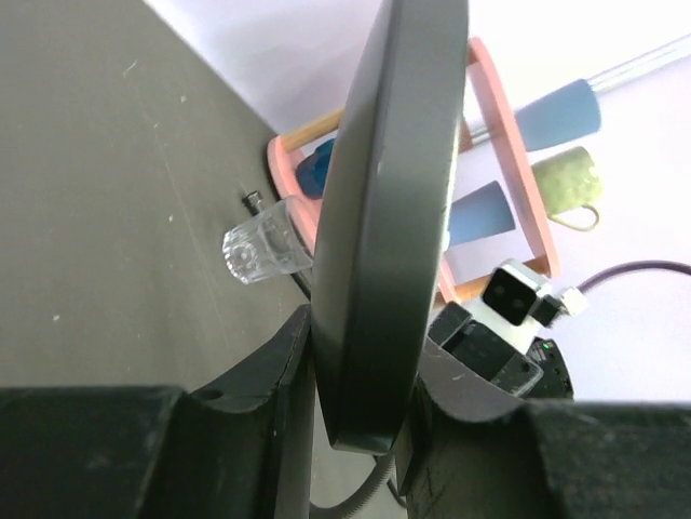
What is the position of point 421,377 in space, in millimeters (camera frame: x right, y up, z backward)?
(13, -22, -80)

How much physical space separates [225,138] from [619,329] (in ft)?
2.684

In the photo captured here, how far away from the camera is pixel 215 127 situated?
55.7 cm

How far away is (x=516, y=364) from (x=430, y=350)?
24.3cm

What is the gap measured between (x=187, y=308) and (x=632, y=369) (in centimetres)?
85.0

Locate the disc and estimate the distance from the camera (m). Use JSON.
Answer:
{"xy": [378, 216], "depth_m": 0.068}

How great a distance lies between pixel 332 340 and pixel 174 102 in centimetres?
48.8

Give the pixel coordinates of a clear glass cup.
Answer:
(259, 244)

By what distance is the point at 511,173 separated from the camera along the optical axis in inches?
26.38

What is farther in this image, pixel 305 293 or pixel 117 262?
pixel 305 293

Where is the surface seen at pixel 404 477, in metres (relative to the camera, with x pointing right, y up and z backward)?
(0.011, -0.045, -0.087)

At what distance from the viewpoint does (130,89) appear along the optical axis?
0.412 m

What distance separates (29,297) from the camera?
248mm

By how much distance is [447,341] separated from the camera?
12.94 inches

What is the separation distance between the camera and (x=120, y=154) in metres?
0.367

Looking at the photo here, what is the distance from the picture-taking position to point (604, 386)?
84.3cm

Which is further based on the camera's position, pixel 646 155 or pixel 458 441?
pixel 646 155

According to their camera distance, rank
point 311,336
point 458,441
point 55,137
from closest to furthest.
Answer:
point 458,441, point 311,336, point 55,137

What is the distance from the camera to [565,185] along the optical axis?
0.615 metres
